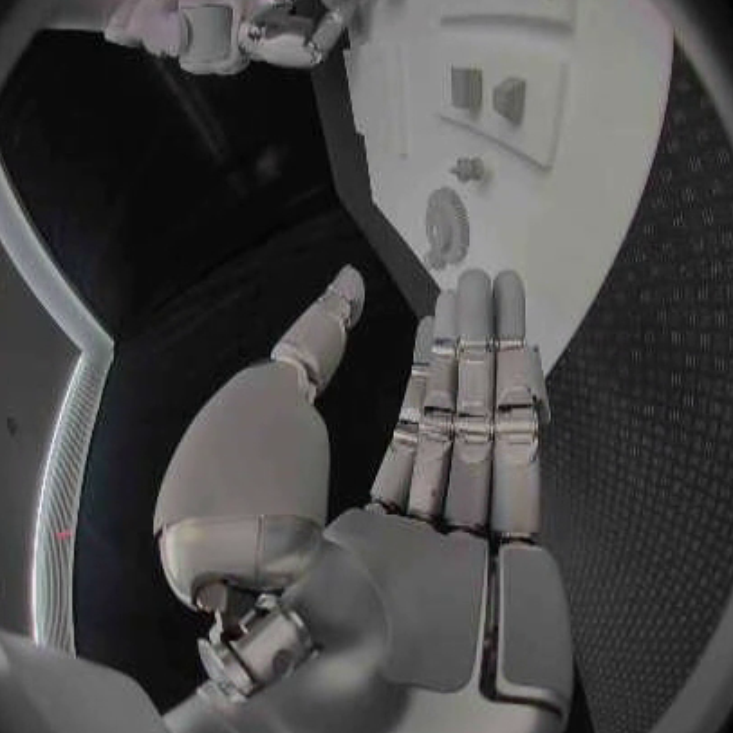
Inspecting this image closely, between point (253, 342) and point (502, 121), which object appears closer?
point (502, 121)

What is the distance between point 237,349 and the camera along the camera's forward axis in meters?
0.95

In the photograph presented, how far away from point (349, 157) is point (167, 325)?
1246mm

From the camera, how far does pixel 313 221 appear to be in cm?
128.7

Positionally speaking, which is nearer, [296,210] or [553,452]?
[553,452]

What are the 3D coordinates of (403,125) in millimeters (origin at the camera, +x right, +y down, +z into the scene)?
(43, -215, 226)

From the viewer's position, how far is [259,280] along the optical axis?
44.02 inches

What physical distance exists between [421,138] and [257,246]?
1.27m

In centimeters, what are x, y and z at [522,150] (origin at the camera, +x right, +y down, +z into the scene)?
(9.5, -10.4, 11.1)

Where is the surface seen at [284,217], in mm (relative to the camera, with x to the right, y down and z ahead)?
(-434, -640, 1191)

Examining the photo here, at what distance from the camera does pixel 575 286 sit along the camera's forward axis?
0.12 meters

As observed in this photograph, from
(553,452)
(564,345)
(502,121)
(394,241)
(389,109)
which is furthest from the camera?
(394,241)

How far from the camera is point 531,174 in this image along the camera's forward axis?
11.7 centimetres

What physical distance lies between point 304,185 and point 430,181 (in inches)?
42.97

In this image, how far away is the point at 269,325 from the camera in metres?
0.99

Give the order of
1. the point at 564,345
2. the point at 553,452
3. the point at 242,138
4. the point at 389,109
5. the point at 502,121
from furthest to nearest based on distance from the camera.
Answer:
the point at 242,138
the point at 389,109
the point at 553,452
the point at 564,345
the point at 502,121

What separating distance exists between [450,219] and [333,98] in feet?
1.28

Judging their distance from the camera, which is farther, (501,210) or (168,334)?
(168,334)

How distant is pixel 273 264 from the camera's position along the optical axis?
1.16 meters

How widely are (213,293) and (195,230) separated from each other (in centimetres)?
28.3

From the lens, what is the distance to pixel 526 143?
0.349ft

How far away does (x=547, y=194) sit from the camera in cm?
11.3

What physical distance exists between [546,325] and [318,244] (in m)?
1.20
